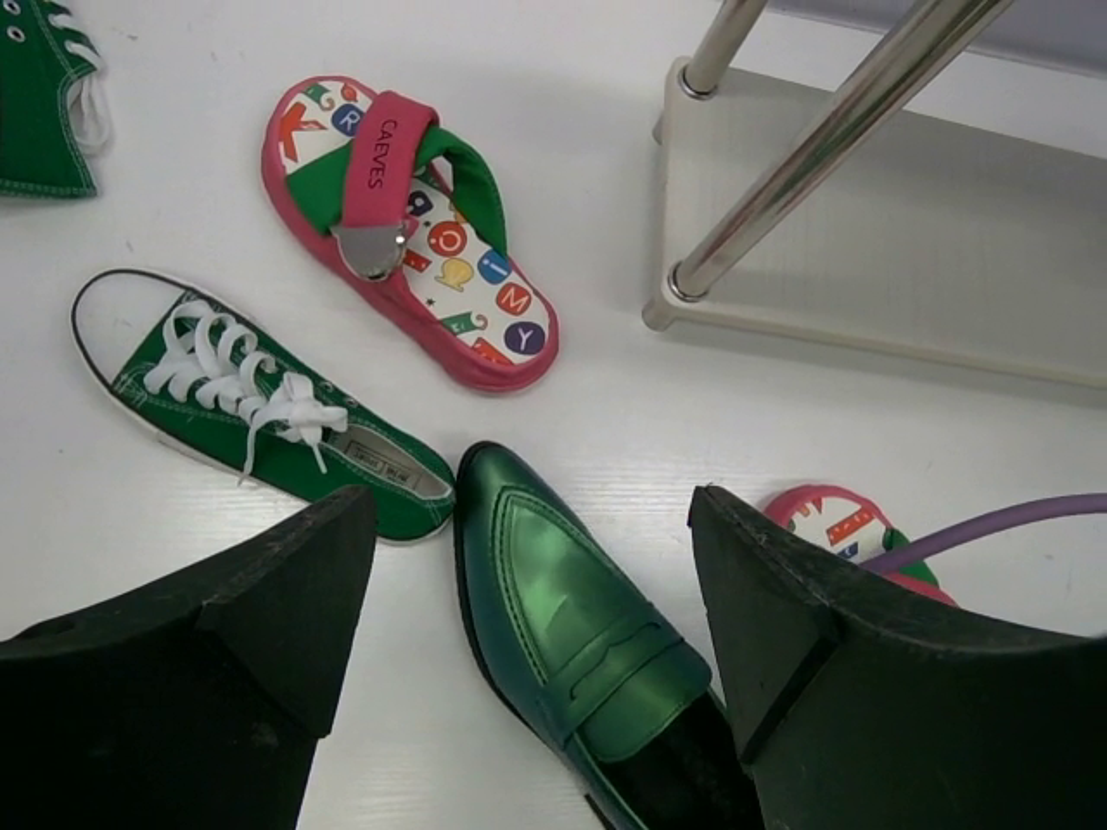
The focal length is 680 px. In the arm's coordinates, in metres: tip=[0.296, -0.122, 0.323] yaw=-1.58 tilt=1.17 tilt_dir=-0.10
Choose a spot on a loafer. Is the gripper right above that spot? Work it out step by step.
Loafer: at (575, 649)
Going straight down, the gripper lands at: (446, 572)
Offset right in the picture ≈ 0.069 m
Offset up in the picture ≈ -0.045 m
Picture right, in the arm's axes = (cos(yaw), sin(yaw)) = (cos(-1.58), sin(-1.58)) = (-0.009, -1.000)
Picture up, in the arm's axes = (-sin(yaw), cos(yaw)) = (1.000, -0.009)
Move = offset right × picture right + offset up × picture up = 0.069 × (-0.009, -1.000) + (-0.045) × (1.000, -0.009) = (-0.046, -0.069) m
New position = tip + move = (0.296, -0.122) + (-0.046, -0.069) = (0.250, -0.191) m
Length of the move = √((-0.046)² + (-0.069)²) = 0.083 m
Lined up (within 0.02 m)? 0.083 ≥ 0.02, so no
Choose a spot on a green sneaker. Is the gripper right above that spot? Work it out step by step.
Green sneaker: at (220, 393)
Going straight down, the gripper lands at: (446, 572)
Offset right in the picture ≈ -0.131 m
Offset up in the picture ≈ 0.091 m
Picture right, in the arm's axes = (cos(yaw), sin(yaw)) = (cos(-1.58), sin(-1.58)) = (-0.009, -1.000)
Picture up, in the arm's axes = (-sin(yaw), cos(yaw)) = (1.000, -0.009)
Move = offset right × picture right + offset up × picture up = -0.131 × (-0.009, -1.000) + 0.091 × (1.000, -0.009) = (0.092, 0.130) m
New position = tip + move = (0.296, -0.122) + (0.092, 0.130) = (0.388, 0.008) m
Length of the move = √(0.092² + 0.130²) = 0.159 m
Lined up (within 0.02 m)? 0.159 ≥ 0.02, so no
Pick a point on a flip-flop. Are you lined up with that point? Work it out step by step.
Flip-flop: at (355, 182)
Going straight down, the gripper lands at: (446, 572)
Offset right in the picture ≈ -0.068 m
Offset up in the picture ≈ 0.227 m
Picture right, in the arm's axes = (cos(yaw), sin(yaw)) = (cos(-1.58), sin(-1.58)) = (-0.009, -1.000)
Picture up, in the arm's axes = (-sin(yaw), cos(yaw)) = (1.000, -0.009)
Move = offset right × picture right + offset up × picture up = -0.068 × (-0.009, -1.000) + 0.227 × (1.000, -0.009) = (0.228, 0.066) m
New position = tip + move = (0.296, -0.122) + (0.228, 0.066) = (0.524, -0.056) m
Length of the move = √(0.228² + 0.066²) = 0.237 m
Lined up (within 0.02 m)? 0.237 ≥ 0.02, so no
